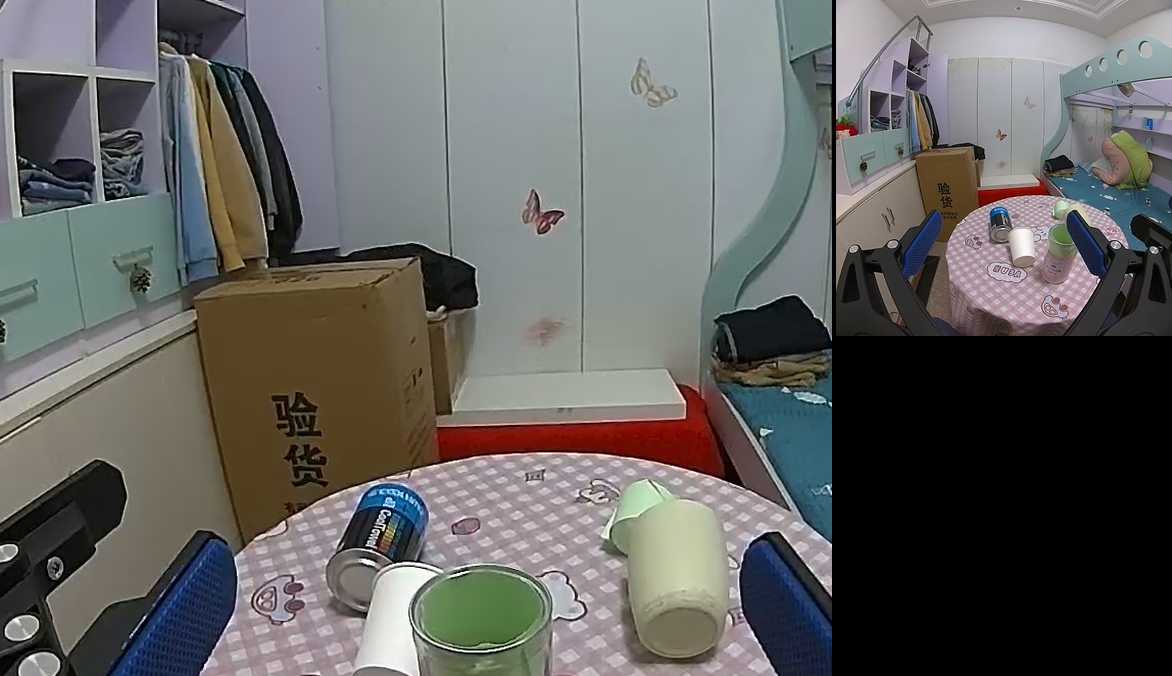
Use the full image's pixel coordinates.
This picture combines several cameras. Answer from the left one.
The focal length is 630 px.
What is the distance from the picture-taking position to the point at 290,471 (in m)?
1.37

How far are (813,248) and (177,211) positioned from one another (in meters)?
1.79

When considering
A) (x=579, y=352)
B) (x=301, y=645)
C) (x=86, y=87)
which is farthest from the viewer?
(x=579, y=352)

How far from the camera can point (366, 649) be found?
364mm

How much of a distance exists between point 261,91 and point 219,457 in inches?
42.80

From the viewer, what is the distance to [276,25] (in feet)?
5.66

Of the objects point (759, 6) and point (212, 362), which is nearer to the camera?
point (212, 362)

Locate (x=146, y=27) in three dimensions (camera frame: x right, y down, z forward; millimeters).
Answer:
(-673, -749, 1301)

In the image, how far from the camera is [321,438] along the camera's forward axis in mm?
1325

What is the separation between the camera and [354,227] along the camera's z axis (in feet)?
6.30

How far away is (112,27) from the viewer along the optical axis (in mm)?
1318

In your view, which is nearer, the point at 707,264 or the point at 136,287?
the point at 136,287

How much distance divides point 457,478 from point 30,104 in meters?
1.19

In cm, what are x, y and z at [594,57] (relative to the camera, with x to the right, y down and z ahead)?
(50.0, -82.0, 165.1)

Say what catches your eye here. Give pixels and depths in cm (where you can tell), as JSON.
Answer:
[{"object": "cream cup", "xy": [679, 589], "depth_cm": 35.7}, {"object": "small green cup", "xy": [635, 513]}]

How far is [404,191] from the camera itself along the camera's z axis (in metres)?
1.87

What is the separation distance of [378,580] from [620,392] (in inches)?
54.97

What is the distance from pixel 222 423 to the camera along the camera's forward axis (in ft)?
4.51
